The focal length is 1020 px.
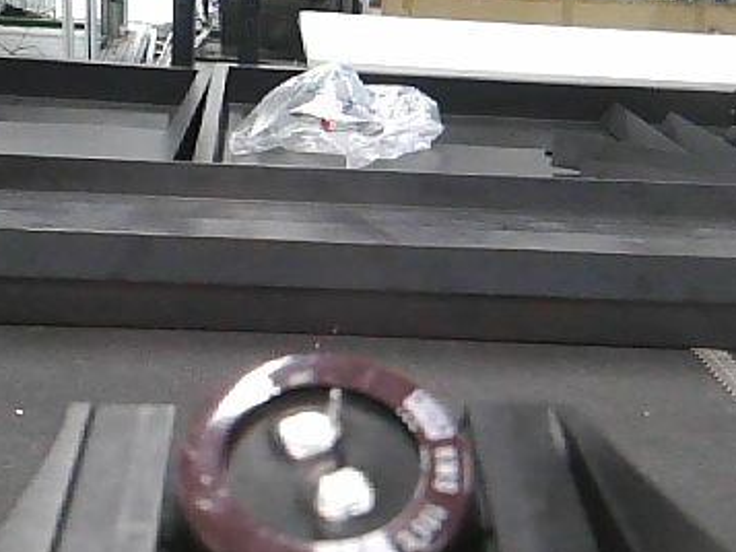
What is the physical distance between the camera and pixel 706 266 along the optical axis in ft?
2.48

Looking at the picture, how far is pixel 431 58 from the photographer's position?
1935mm

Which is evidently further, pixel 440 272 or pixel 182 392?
pixel 440 272

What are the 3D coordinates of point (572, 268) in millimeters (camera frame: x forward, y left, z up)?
(748, -148, 6)

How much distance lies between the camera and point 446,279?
29.29 inches

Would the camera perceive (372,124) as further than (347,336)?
Yes

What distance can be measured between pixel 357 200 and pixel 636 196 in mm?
285

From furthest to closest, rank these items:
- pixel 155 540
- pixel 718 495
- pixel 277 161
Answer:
pixel 277 161 > pixel 718 495 > pixel 155 540

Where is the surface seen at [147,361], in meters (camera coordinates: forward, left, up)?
(0.702, 0.153, -0.059)

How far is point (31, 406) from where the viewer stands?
2.102ft

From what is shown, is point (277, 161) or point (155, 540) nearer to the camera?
point (155, 540)

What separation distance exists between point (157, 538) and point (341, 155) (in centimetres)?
133.8

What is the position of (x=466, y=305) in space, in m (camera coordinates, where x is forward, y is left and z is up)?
(0.760, -0.073, -0.022)

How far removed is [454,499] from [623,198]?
99.1cm

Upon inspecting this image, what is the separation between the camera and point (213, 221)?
948mm

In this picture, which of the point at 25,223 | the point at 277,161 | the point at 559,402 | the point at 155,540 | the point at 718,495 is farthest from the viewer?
the point at 277,161

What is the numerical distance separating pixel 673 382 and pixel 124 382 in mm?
384

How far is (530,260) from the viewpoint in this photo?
0.74m

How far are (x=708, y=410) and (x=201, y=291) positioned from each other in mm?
361

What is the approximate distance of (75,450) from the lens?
10.1cm

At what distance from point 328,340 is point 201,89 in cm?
89.4

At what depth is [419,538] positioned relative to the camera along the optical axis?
92 millimetres

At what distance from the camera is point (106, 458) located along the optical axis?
0.10 m
